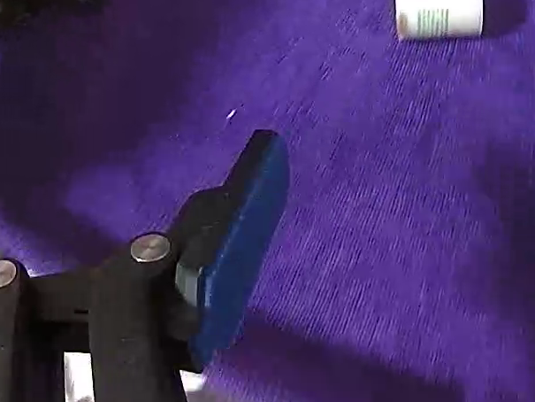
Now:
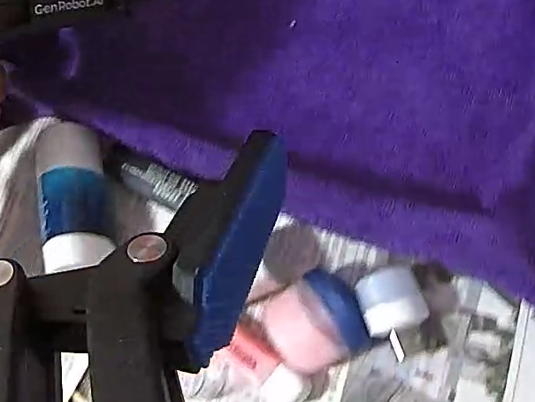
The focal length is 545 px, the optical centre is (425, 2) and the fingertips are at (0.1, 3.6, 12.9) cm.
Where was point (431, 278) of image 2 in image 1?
out of view
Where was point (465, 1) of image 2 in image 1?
[461, 104]
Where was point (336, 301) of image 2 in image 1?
out of view
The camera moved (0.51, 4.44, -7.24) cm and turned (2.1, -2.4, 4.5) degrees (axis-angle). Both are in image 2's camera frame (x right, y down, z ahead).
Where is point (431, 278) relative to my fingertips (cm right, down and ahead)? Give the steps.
In image 1: out of view, so can't triangulate
Depth ≈ 19.3 cm
Right of the camera ≈ 0.2 cm
Down from the camera ≈ 10.8 cm
From the fingertips = (right, down, depth) - fingertips = (0.2, 10.8, 19.3) - (0.1, 3.6, 12.9) = (0.1, 7.2, 6.4) cm
Would closing now pinch that exact spot? no
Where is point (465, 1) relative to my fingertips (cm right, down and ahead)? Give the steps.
In image 1: (461, 104)
Lens distortion: small
Corrected for the turn = (461, 104) rotated by (-2.1, 2.4, -4.5) degrees = (493, 121)
Parallax in y = 121 - 1 = 120 px
Pixels from centre = 121 - 2 = 119 px
Depth = (focal length × move down - pixels from centre × move ahead) / parallax = (545 × 4.44 - 119 × (-7.24)) / 120 = (2419.8 - (-861.56)) / 120 = 3281.36 / 120 = 27.3 cm
Right of the camera = (x - centre x) × depth / focal length = (465 - 425) × 27.3 / 545 = 2.0 cm
Down from the camera = (y - centre y) × depth / focal length = (1 - 2) × 27.3 / 545 = -0.1 cm
From the fingertips = (right, down, depth) - fingertips = (2.0, -0.1, 27.3) - (0.1, 3.6, 12.9) = (1.9, -3.7, 14.4) cm
Would closing now pinch that exact spot? no
